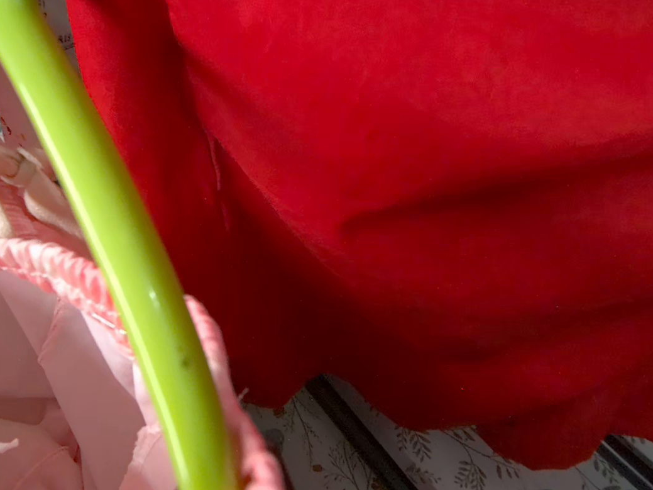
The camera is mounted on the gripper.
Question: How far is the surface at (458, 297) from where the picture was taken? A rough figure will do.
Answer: It's 20 cm away.

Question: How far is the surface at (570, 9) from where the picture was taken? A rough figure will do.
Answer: It's 13 cm away.

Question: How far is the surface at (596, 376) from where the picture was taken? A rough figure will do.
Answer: It's 25 cm away.

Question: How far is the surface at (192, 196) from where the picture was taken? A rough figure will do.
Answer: It's 20 cm away.

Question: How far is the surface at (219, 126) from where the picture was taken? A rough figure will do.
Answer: It's 17 cm away.

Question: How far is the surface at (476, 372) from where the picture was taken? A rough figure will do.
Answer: It's 28 cm away.

